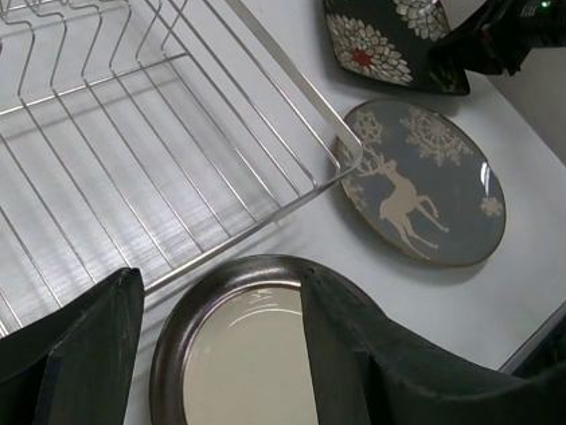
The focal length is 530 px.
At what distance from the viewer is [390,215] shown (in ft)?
1.83

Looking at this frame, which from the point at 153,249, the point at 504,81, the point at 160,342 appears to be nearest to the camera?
the point at 160,342

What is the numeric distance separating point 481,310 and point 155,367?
34.6 cm

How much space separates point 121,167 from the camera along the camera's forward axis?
1.522ft

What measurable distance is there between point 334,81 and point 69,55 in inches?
11.82

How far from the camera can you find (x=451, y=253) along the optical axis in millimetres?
560

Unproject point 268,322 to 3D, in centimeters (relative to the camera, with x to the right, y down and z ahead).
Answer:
(-1.3, 9.1, 43.8)

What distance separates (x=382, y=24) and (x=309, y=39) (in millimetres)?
119

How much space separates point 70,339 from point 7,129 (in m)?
0.41

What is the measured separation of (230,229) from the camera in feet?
1.57

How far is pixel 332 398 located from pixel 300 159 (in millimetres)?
461

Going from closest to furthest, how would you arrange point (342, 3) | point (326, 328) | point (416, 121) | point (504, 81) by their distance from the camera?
point (326, 328) < point (416, 121) < point (342, 3) < point (504, 81)

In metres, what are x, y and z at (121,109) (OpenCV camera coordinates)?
(-0.155, -0.098, 0.494)

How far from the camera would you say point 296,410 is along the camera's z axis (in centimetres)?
41.3

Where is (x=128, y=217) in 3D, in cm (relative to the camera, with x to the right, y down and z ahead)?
(-13.3, 0.4, 44.4)

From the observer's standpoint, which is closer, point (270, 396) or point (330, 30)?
point (270, 396)

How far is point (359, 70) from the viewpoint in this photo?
0.64m

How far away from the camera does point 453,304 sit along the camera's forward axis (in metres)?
0.54

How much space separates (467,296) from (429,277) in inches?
1.80

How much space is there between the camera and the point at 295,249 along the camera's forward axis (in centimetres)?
49.9

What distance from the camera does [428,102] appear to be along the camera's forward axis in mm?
685

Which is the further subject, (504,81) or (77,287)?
(504,81)

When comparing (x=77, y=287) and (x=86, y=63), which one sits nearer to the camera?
(x=77, y=287)
